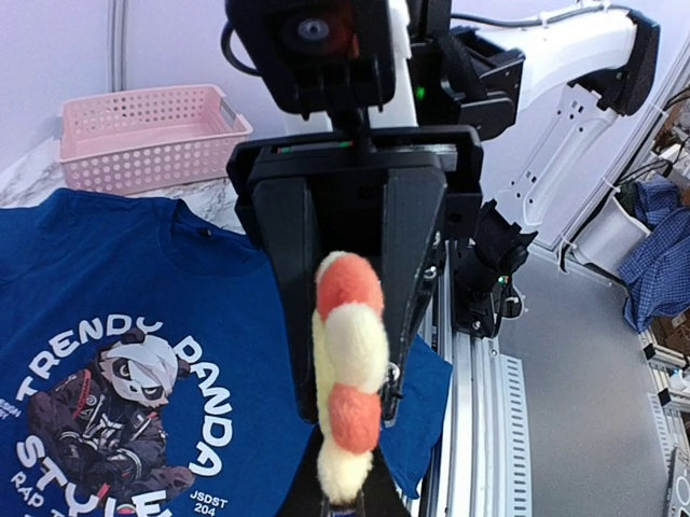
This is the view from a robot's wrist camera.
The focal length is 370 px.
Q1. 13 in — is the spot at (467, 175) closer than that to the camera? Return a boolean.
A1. true

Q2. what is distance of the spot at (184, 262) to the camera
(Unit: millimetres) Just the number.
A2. 413

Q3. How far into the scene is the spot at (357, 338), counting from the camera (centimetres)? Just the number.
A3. 6.7

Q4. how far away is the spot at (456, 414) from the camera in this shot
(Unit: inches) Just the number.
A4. 15.3

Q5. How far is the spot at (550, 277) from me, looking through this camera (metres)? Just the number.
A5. 0.643

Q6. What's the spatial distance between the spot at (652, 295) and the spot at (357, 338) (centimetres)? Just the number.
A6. 84.0

